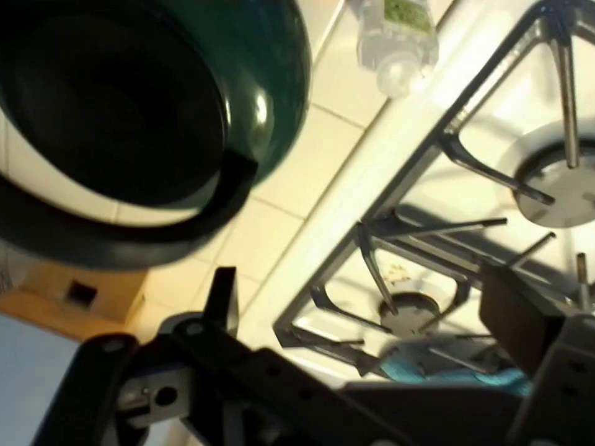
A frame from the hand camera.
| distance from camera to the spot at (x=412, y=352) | 576 millimetres. |
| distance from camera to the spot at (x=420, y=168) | 395 millimetres. |
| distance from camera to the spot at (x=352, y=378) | 656 millimetres. |
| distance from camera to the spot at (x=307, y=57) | 289 millimetres. |
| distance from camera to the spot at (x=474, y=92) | 340 millimetres. |
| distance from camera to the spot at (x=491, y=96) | 367 millimetres. |
